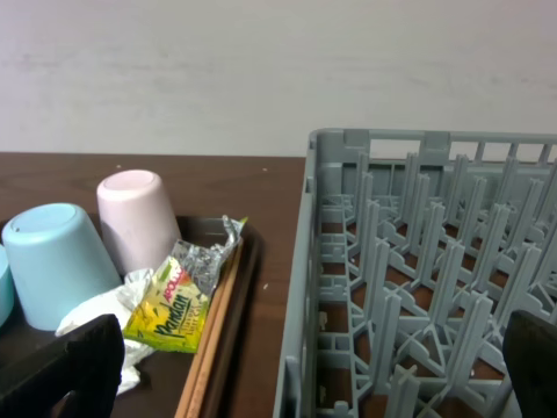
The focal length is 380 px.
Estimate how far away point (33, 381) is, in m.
0.067
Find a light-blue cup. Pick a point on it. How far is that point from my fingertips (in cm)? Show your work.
Where the fingertips would meet: at (312, 345), depth: about 9.5 cm
Light-blue cup: at (63, 268), depth: about 28.4 cm
Ahead = object depth - fingertip depth = 28.4 - 9.5 = 18.9 cm
Right of the fingertips: about -19.0 cm
Down from the fingertips: about 1.2 cm
Distance = sqrt(ahead^2 + right^2 + down^2) = sqrt(18.9^2 + (-19.0)^2 + 1.2^2) = 26.8 cm
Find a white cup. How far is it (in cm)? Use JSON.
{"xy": [137, 215], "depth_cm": 33.1}
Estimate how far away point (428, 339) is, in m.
0.290
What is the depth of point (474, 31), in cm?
52.0
